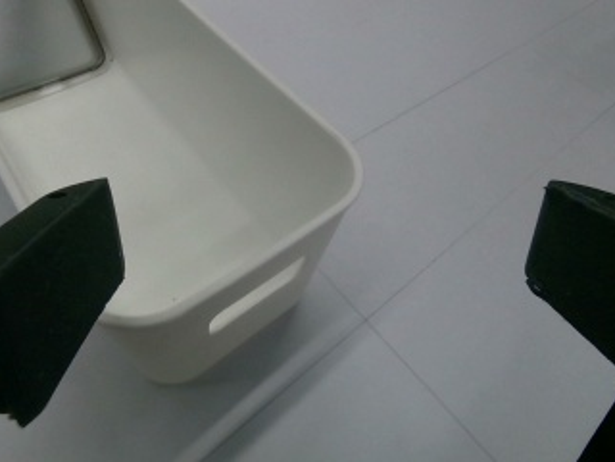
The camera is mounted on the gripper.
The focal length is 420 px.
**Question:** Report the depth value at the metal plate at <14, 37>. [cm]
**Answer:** 24.3 centimetres

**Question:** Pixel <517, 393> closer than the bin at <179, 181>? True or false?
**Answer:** true

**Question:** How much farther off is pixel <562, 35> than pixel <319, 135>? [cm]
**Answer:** 24.6 centimetres

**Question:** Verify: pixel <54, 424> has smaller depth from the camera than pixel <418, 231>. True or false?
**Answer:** true

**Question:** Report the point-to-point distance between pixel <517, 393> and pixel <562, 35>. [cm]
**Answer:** 35.5 centimetres

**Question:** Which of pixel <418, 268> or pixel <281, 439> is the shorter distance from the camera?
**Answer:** pixel <281, 439>

